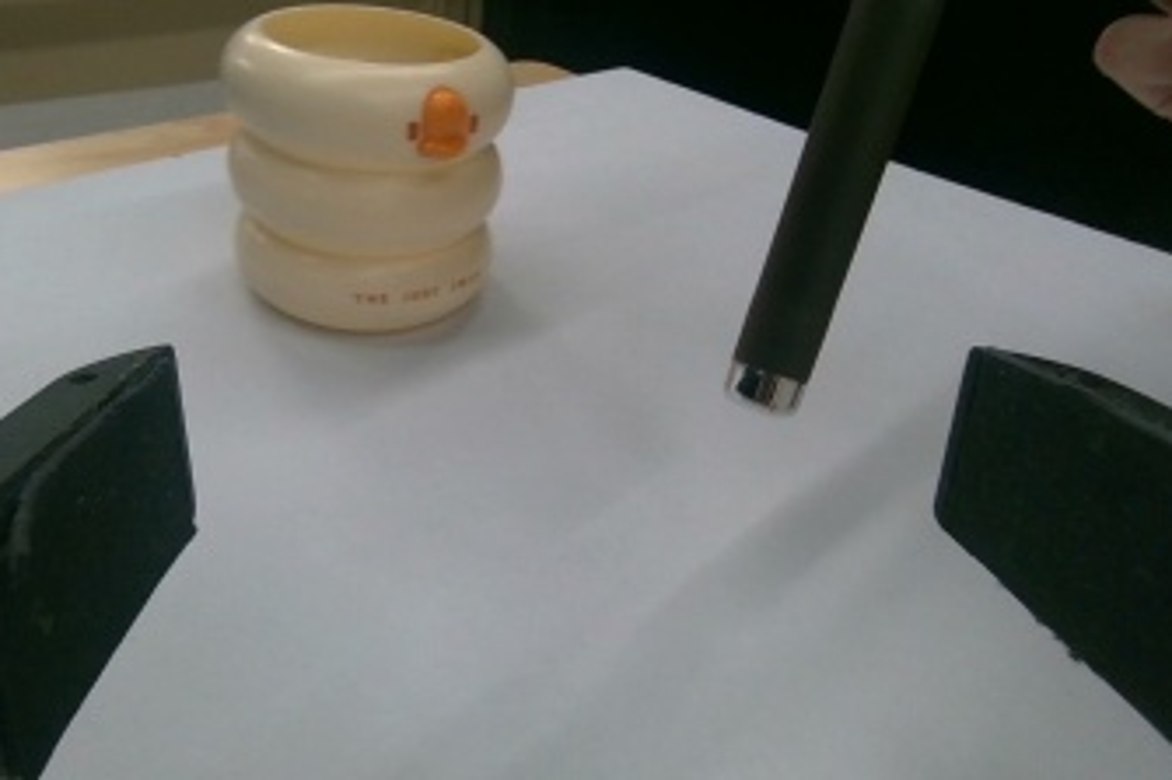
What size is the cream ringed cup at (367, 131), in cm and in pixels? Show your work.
Actual size ≈ 13.0 cm
Edge pixels: (367, 5), (367, 330)
Size in pixels = 330 - 5 = 325 px
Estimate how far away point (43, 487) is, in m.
0.064
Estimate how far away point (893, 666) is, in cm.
19.7
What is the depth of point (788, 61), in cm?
87.1
